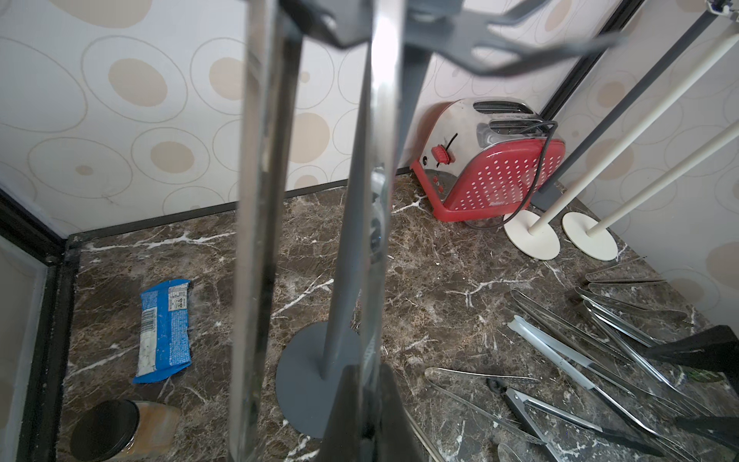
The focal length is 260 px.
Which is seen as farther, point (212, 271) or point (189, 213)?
point (189, 213)

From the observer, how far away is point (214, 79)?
372 mm

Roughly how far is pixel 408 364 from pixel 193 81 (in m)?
0.500

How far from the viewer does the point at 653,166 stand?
0.644 m

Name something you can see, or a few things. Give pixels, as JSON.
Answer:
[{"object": "crown", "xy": [440, 35]}]

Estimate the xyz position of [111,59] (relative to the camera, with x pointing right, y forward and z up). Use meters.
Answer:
(-0.305, 0.308, 0.191)

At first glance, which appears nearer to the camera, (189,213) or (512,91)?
(189,213)

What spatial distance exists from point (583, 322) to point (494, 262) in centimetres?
19.1

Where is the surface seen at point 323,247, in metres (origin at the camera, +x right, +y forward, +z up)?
(-0.082, 0.493, -0.031)

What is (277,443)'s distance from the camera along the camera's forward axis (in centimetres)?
32.1

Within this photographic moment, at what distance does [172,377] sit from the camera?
1.111ft

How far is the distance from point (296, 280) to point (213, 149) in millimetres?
256

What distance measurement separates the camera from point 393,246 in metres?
0.525

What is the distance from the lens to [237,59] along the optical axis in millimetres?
365

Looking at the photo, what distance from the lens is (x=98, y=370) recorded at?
328 millimetres

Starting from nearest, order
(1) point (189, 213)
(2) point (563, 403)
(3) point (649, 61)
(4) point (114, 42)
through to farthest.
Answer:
(4) point (114, 42), (2) point (563, 403), (1) point (189, 213), (3) point (649, 61)

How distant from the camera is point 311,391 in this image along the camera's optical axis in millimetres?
355

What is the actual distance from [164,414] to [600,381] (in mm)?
650
